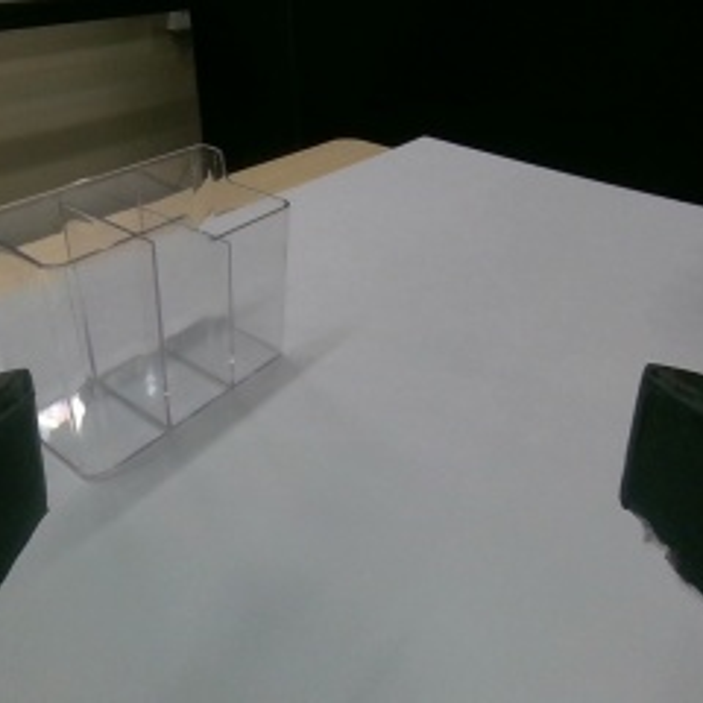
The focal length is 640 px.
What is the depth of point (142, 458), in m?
0.27
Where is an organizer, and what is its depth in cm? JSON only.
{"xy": [133, 320], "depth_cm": 24.1}
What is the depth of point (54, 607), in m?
0.22
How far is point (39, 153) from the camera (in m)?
1.53
